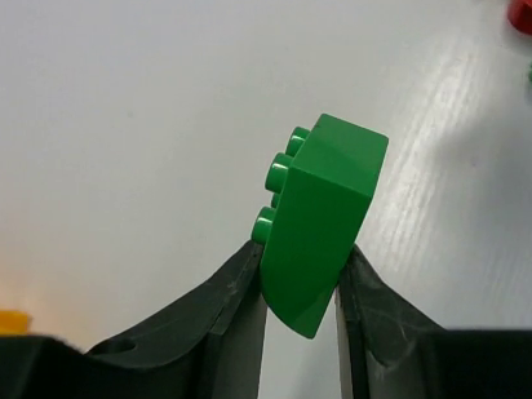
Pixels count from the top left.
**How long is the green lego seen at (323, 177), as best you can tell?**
0.051 m

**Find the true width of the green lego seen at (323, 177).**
0.020 m

